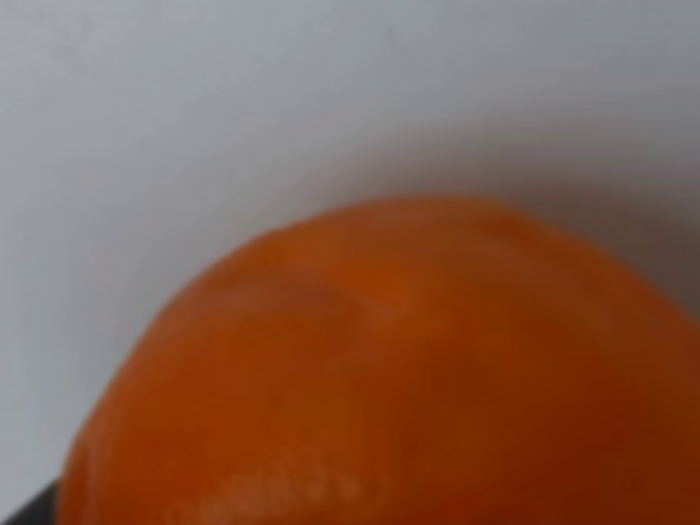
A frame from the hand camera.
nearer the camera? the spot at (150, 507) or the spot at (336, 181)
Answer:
The spot at (150, 507)
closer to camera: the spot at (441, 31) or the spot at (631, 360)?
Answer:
The spot at (631, 360)
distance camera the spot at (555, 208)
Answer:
11.6 cm
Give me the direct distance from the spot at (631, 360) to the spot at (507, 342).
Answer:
1.2 cm
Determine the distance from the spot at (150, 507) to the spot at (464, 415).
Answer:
2.7 cm
